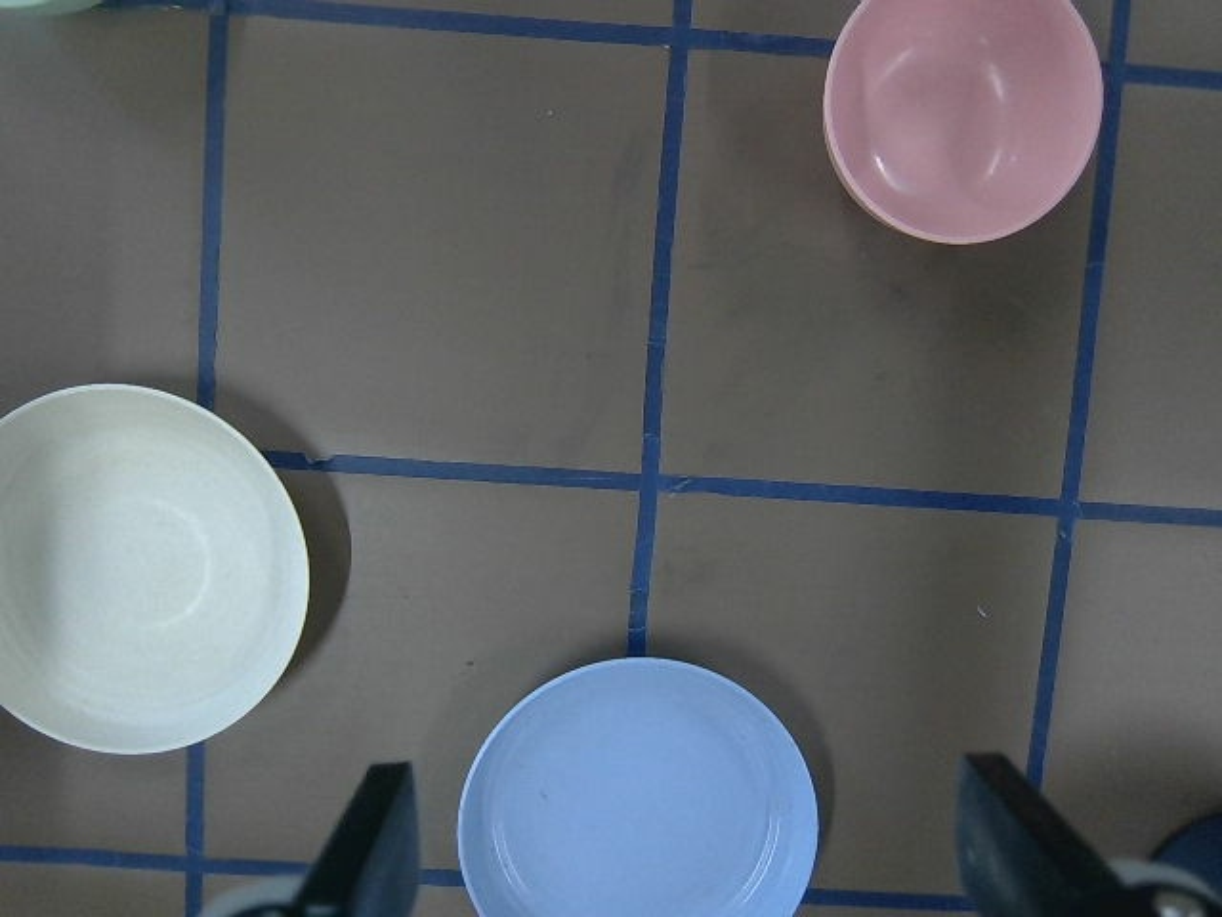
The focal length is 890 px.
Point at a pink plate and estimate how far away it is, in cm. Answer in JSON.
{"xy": [961, 104], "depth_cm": 47.4}
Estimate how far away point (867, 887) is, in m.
0.523
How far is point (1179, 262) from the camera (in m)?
0.493
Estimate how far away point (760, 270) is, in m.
0.489
